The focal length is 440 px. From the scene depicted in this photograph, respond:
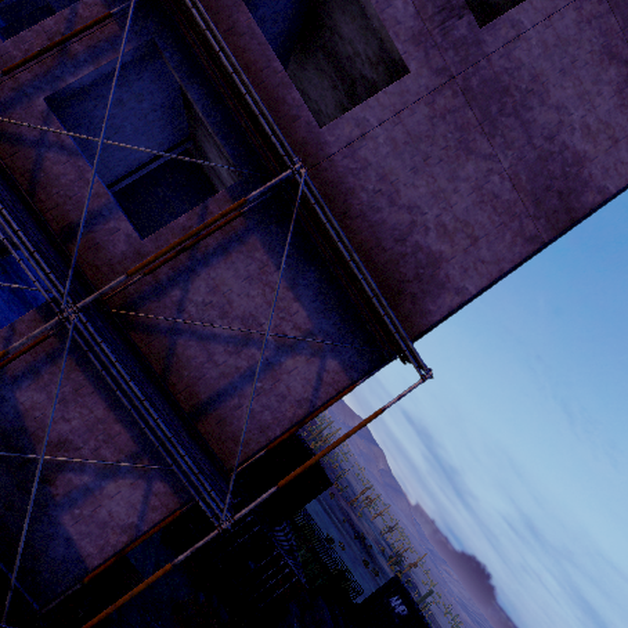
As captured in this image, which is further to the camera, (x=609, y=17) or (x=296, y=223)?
(x=609, y=17)

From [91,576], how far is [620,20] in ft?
50.8

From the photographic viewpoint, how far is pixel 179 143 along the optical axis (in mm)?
15172

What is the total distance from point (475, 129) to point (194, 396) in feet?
25.6

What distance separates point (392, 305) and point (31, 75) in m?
7.78

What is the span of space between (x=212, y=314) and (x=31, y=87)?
16.5 feet

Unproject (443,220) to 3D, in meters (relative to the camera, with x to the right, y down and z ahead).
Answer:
(2.66, -1.95, 9.13)

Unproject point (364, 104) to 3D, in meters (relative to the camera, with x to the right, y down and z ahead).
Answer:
(0.99, -4.14, 8.55)

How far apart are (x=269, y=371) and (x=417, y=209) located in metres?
4.41

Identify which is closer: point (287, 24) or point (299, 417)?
point (299, 417)

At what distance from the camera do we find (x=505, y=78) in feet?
29.9

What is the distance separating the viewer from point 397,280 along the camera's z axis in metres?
9.05

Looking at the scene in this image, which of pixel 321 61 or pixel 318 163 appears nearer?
pixel 318 163

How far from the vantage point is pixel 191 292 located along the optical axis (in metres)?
8.21

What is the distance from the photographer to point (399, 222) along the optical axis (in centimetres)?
893

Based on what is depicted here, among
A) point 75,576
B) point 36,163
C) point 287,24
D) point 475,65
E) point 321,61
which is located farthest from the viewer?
point 321,61

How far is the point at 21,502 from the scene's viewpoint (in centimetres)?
795

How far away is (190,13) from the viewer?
6893 millimetres

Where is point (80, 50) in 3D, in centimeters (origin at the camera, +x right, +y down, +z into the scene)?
(-409, -463, 739)

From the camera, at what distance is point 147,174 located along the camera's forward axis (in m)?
18.9

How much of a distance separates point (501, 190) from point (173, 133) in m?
10.3

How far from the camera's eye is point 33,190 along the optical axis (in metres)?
7.47

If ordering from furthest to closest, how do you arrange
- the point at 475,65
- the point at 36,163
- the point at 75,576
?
the point at 475,65 → the point at 75,576 → the point at 36,163
